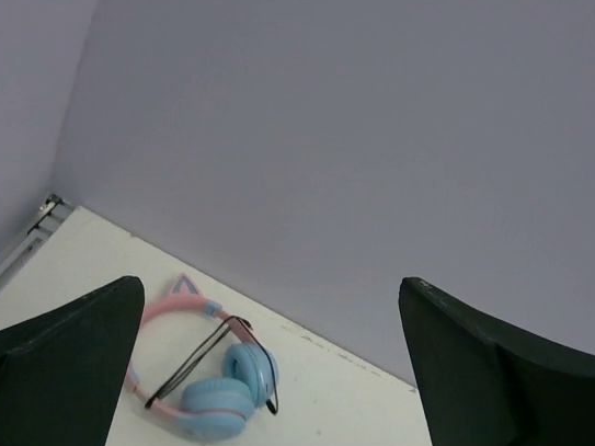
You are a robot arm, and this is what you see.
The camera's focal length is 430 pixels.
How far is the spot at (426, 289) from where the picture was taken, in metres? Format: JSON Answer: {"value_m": 0.125}
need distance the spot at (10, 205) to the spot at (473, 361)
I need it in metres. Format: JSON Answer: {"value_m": 0.600}
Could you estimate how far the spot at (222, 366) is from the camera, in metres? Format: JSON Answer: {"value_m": 0.602}
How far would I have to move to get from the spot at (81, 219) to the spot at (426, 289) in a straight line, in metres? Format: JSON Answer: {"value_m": 0.631}
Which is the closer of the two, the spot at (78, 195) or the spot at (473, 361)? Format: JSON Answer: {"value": "spot at (473, 361)"}
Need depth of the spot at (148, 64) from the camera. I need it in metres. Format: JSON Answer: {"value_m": 0.474}
